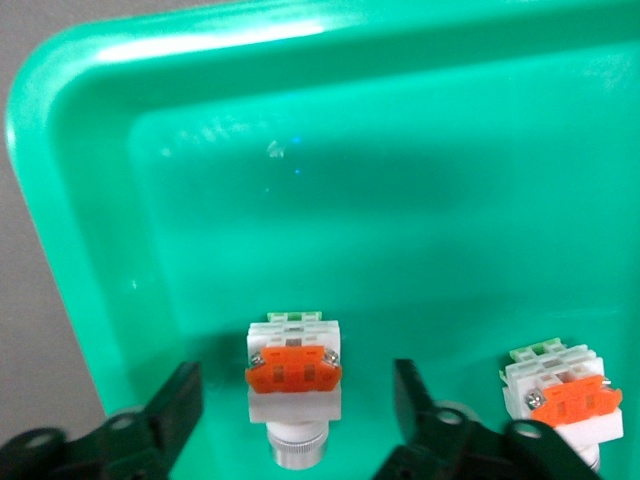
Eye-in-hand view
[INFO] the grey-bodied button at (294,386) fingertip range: 1.6 cm
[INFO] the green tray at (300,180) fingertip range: 8.8 cm
